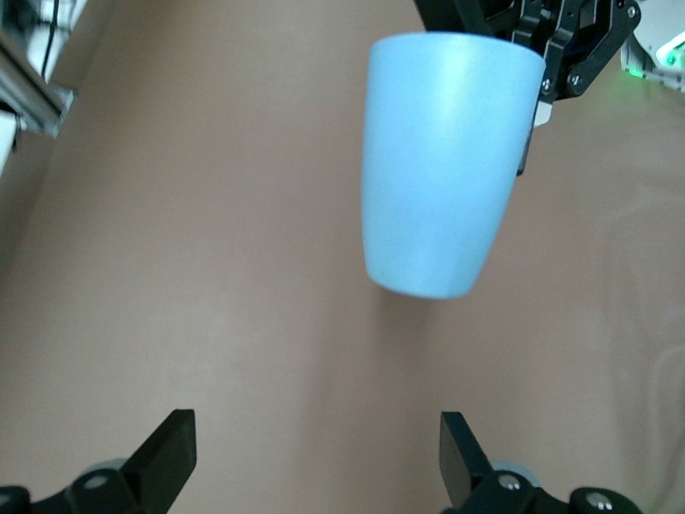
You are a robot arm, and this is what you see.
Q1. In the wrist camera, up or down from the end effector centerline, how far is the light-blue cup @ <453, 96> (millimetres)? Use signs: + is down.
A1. -126

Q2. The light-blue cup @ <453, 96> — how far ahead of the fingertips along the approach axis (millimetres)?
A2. 9

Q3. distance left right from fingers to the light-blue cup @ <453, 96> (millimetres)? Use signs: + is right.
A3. 52

